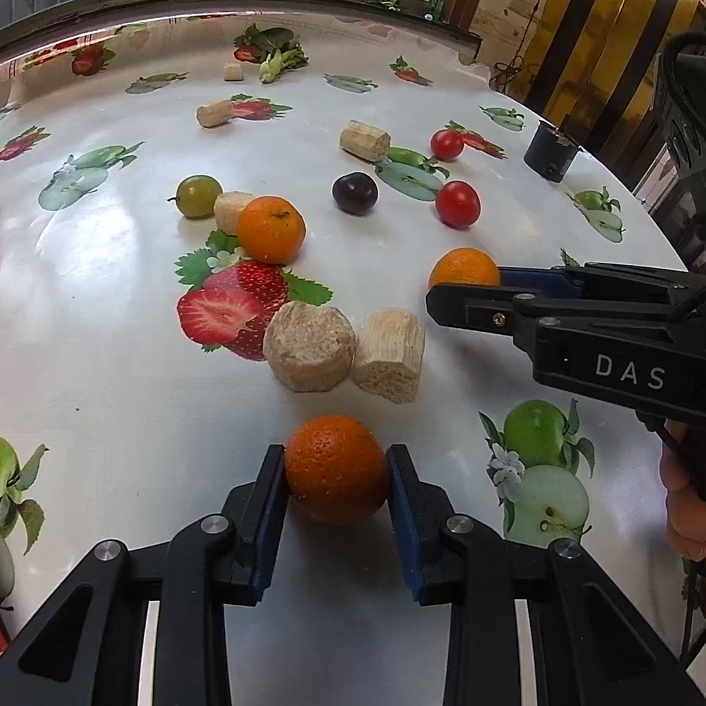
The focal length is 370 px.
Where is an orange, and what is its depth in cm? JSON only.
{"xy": [336, 469], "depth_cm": 9.9}
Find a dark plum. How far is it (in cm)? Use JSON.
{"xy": [354, 193], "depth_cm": 20.6}
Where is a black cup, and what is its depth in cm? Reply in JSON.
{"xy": [549, 150], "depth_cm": 32.8}
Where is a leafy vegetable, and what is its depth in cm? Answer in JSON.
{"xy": [278, 58], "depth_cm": 35.1}
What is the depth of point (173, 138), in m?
0.245
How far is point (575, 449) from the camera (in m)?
0.163
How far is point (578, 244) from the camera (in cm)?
28.1
